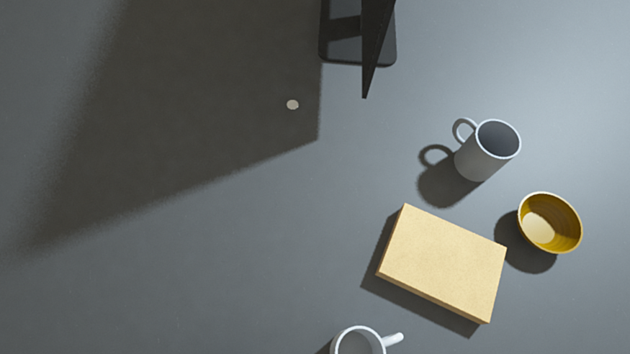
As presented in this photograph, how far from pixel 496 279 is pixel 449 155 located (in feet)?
0.78

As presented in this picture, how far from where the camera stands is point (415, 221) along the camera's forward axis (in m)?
0.61

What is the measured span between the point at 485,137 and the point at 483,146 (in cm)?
2.7

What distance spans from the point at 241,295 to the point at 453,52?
0.67 m

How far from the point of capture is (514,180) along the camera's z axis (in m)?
0.69

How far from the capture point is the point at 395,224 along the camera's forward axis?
615 millimetres

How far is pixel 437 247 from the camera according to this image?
1.944 feet

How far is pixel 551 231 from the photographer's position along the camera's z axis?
0.64 meters

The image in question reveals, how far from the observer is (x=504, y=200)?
66.7cm

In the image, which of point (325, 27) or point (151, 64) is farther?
point (325, 27)

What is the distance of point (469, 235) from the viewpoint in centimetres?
60.5

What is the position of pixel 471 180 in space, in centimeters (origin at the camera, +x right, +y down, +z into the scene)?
(28.8, 0.6, 67.9)

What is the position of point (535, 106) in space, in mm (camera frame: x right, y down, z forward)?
(457, -147, 764)

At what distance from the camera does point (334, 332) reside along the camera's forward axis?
0.56 metres

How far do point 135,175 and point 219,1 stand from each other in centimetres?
45.1

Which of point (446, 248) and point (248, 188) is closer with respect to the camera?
point (446, 248)

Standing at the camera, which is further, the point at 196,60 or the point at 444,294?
the point at 196,60
